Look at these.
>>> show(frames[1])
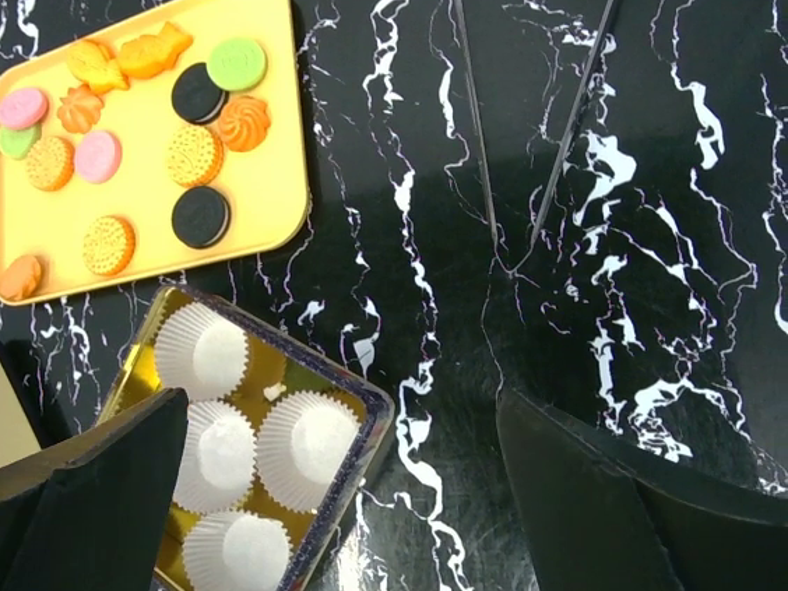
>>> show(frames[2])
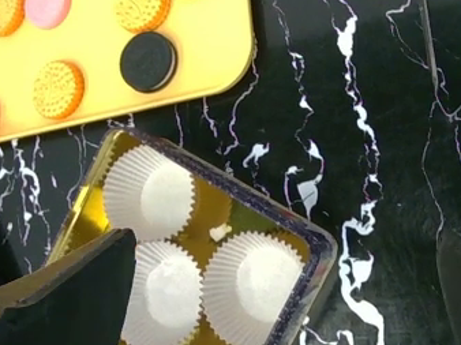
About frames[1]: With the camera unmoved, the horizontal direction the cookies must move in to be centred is right.
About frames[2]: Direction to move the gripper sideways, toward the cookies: left.
